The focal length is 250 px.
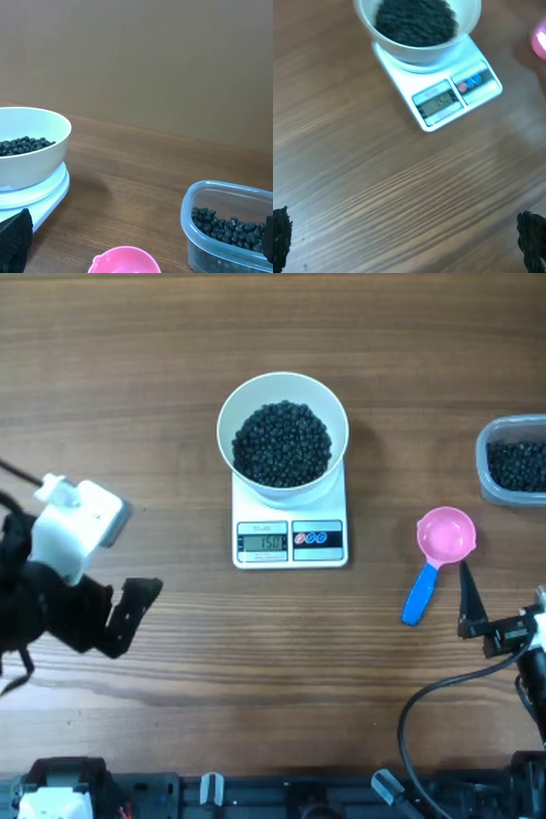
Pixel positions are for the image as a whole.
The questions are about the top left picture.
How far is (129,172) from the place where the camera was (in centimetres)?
46.2

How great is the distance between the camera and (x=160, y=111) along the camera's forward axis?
61.2cm

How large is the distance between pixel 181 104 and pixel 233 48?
16.7 cm

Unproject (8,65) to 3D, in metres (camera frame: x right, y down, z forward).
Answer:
(-0.348, -0.193, 0.687)

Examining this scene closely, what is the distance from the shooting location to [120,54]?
1.917 ft

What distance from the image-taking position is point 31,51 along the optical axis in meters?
0.649

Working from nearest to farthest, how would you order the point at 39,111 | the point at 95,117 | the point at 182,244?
the point at 182,244 < the point at 39,111 < the point at 95,117

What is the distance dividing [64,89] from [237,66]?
0.437m

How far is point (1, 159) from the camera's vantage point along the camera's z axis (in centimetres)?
28.3

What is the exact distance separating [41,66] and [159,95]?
1.057ft

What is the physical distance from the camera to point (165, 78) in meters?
0.575

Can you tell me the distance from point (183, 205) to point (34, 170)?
18.7 cm

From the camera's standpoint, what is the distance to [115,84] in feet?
2.028

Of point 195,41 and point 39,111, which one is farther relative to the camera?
point 195,41

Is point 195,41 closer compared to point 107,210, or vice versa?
point 107,210

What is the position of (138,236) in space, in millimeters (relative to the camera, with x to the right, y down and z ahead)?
(3, 133, 329)

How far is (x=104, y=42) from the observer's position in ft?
1.914
